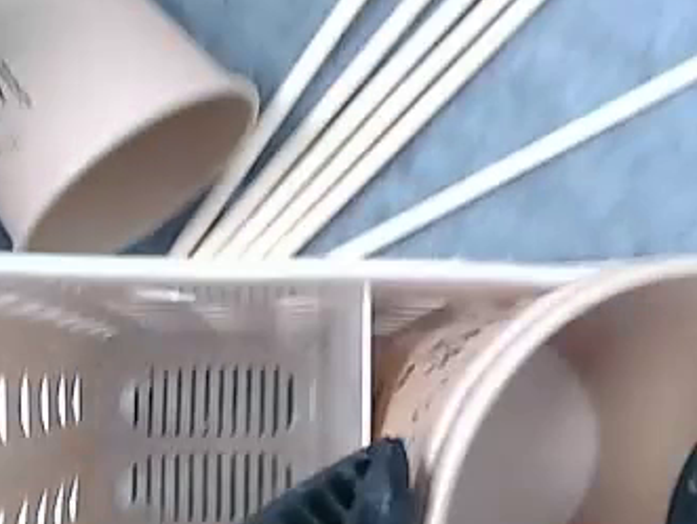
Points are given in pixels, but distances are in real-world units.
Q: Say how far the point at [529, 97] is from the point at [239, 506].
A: around 17.2 cm
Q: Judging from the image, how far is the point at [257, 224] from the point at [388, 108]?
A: around 6.0 cm
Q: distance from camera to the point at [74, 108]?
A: around 25.0 cm
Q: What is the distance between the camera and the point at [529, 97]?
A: around 34.1 cm
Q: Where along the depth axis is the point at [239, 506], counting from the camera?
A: around 30.5 cm
